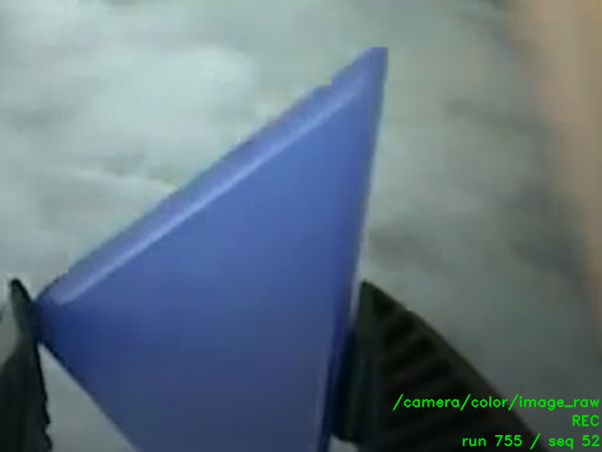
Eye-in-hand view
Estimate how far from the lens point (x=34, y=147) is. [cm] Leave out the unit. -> 17.2
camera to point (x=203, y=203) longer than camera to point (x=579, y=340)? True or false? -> false
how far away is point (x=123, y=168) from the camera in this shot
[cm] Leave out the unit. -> 17.7
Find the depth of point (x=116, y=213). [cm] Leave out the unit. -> 18.1
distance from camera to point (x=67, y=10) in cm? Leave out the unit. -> 16.2
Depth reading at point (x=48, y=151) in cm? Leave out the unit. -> 17.3
